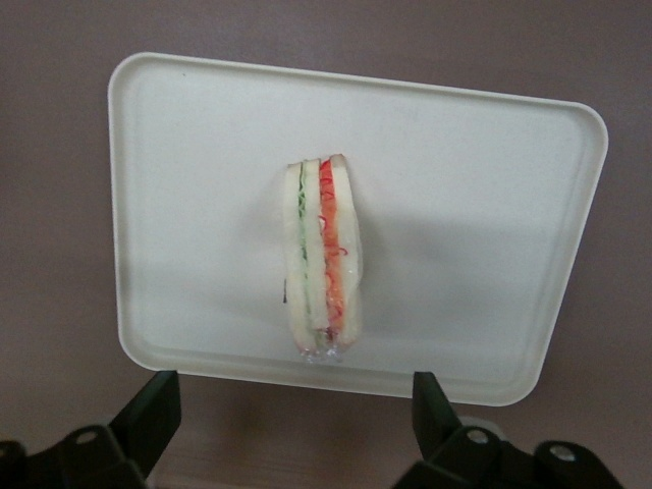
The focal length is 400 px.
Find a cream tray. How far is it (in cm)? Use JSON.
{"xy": [479, 204], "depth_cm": 32.0}
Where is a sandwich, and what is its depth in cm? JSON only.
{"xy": [323, 258], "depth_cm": 26.7}
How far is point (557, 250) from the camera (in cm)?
32.9
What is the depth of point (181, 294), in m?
0.350
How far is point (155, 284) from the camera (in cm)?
34.7
